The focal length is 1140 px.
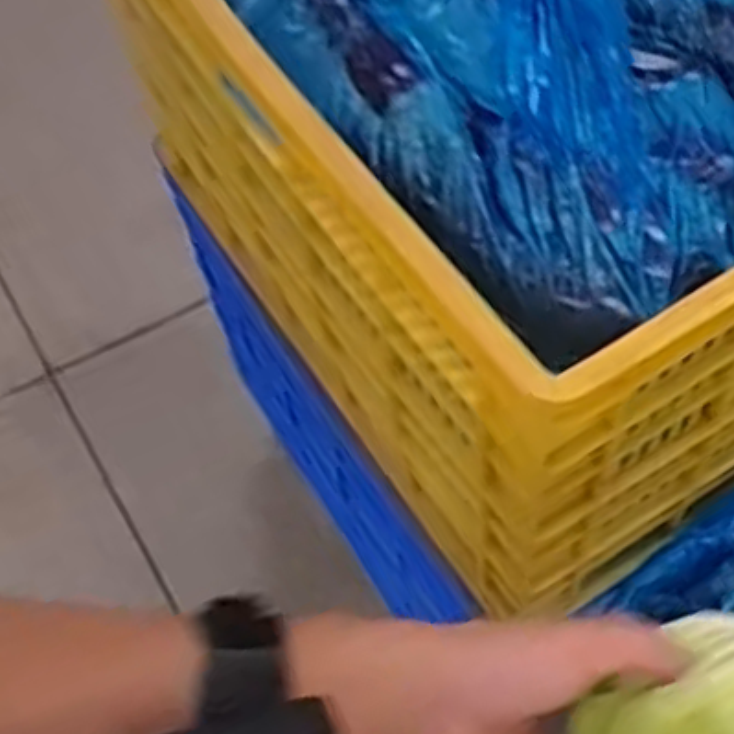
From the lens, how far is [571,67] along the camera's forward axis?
2.352ft

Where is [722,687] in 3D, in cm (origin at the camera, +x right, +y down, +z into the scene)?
(15.7, 14.2, 48.8)

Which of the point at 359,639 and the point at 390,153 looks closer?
the point at 359,639

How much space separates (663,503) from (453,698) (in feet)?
1.309

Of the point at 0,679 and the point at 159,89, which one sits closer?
the point at 0,679

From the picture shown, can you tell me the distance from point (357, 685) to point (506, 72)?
42.1 cm

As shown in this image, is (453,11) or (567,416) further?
(453,11)

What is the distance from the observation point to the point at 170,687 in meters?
0.455

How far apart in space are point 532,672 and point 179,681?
14.9 cm

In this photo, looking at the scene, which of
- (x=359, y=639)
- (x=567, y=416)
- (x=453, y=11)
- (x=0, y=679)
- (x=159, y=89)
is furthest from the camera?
(x=159, y=89)

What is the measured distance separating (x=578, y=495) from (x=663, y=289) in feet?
0.498

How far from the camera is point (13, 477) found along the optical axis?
1611 mm

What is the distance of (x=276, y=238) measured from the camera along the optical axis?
0.968 metres

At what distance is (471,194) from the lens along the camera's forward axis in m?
0.689

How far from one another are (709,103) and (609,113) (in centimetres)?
6.1

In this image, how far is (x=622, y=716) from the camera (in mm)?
502

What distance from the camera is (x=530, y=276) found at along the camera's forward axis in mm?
667

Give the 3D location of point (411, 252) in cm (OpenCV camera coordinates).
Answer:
(2.6, -6.4, 63.7)

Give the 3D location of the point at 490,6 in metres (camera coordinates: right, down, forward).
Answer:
(0.085, -0.246, 0.764)

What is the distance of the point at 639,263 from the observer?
25.41 inches

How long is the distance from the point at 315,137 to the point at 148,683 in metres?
0.336

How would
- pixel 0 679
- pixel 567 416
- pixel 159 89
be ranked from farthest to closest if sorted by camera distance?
pixel 159 89, pixel 567 416, pixel 0 679

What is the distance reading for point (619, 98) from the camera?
683 millimetres
